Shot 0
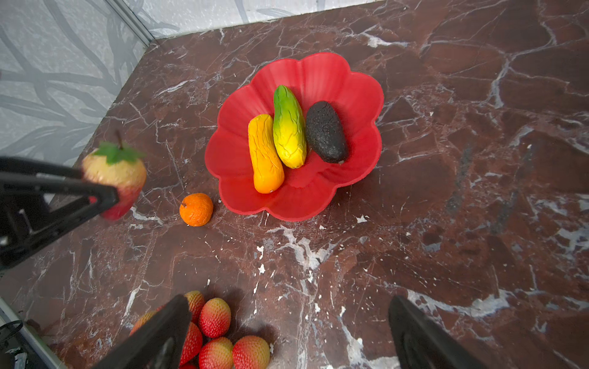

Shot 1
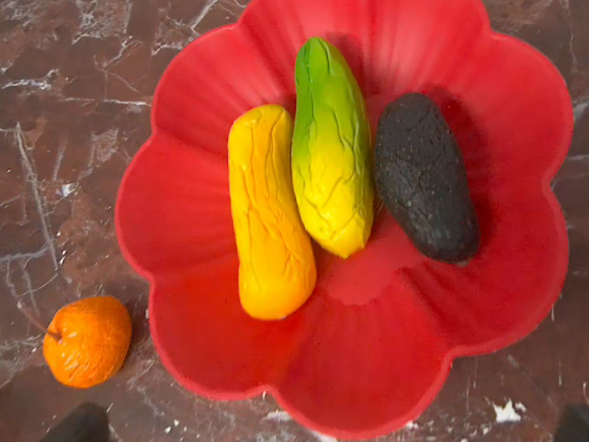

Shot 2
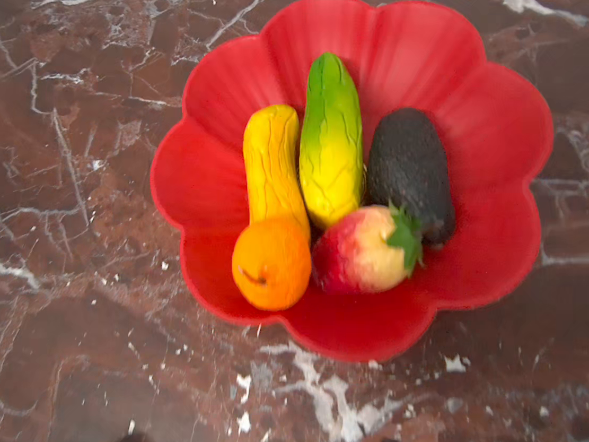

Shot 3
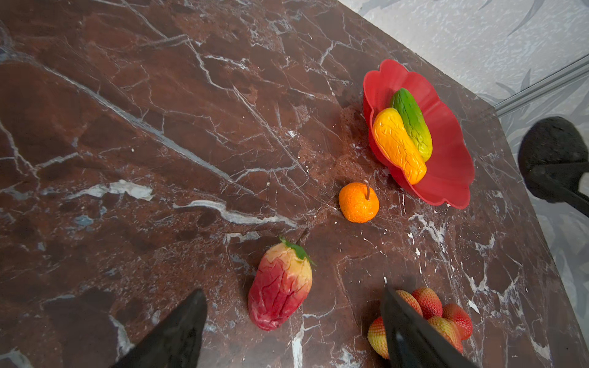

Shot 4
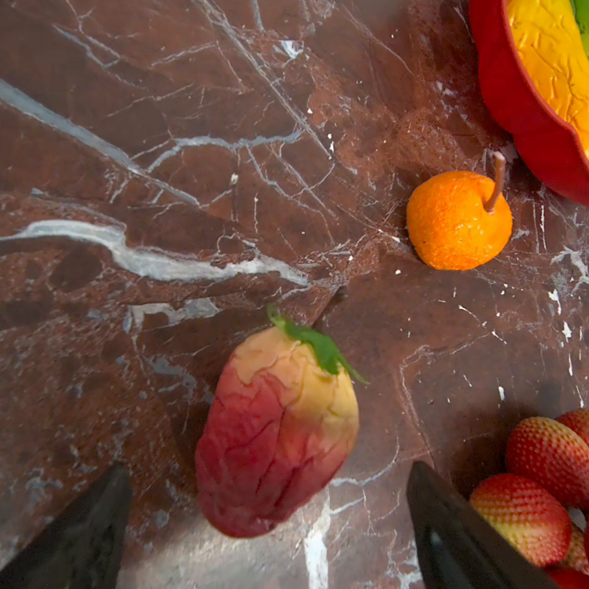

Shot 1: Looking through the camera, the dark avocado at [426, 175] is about 245 mm away.
